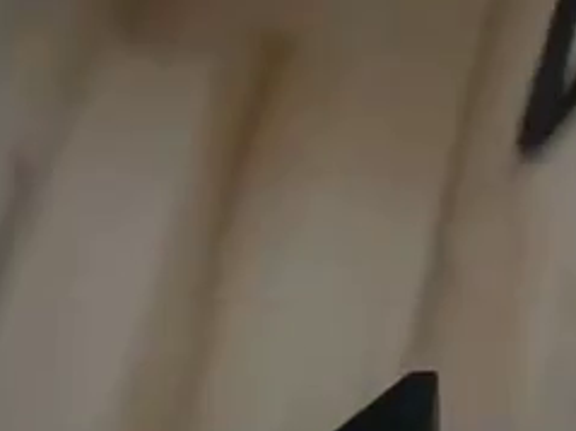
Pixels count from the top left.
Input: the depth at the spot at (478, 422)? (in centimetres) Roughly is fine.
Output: 27 cm
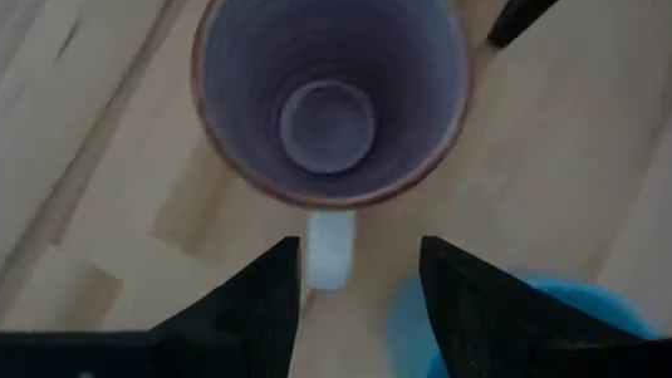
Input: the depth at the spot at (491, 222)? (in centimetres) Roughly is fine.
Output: 23 cm
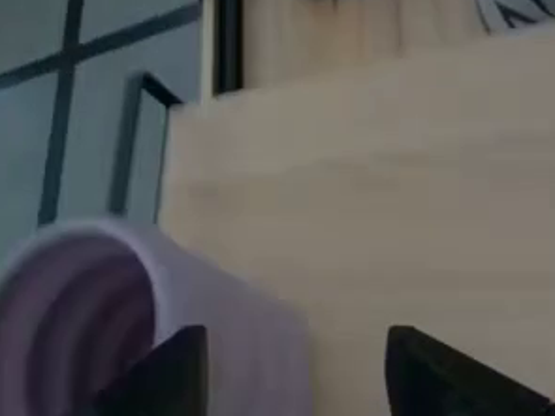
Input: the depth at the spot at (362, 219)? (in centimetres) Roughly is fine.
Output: 26 cm
